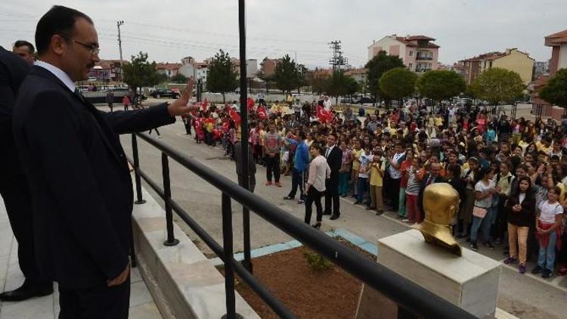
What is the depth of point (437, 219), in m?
2.307
